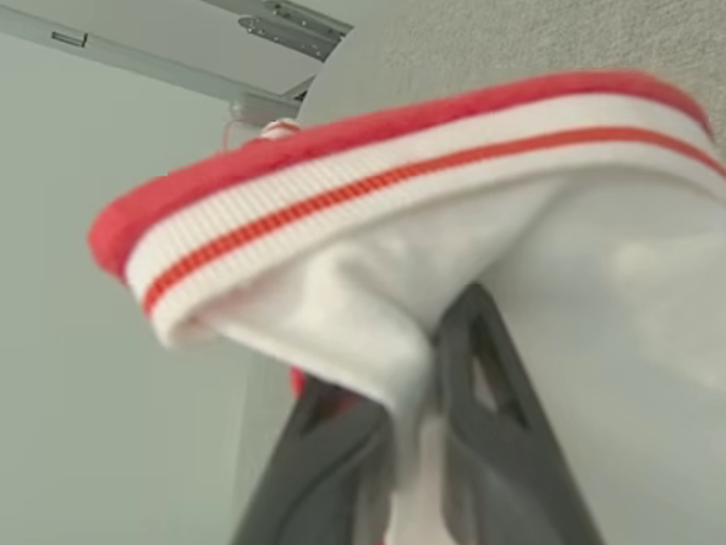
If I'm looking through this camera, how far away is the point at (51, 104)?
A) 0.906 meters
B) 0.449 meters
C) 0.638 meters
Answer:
A
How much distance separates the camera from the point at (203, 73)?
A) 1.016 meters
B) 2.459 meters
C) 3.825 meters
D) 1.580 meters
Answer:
A
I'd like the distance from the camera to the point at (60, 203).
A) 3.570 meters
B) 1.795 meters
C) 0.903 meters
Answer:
C
